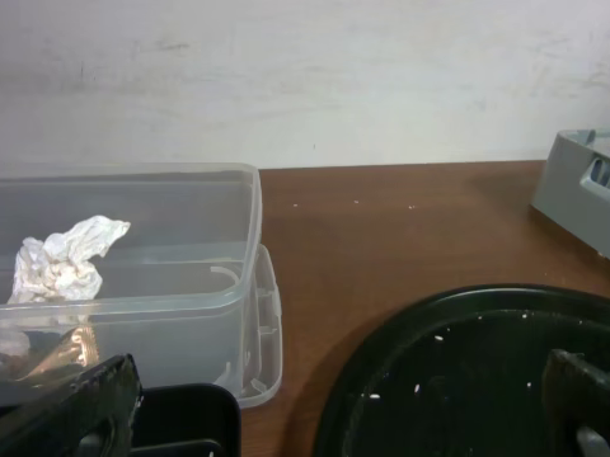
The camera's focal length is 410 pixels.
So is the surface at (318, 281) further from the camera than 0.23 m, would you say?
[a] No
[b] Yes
[b]
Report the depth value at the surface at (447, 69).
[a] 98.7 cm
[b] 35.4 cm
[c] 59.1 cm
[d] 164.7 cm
[c]
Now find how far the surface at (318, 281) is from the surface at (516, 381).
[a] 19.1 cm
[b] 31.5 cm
[a]
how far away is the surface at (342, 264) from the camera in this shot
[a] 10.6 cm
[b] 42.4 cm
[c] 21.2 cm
[b]
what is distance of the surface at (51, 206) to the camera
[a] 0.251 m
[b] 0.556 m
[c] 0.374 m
[c]
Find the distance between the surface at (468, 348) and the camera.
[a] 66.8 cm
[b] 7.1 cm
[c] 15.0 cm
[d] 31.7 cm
[d]
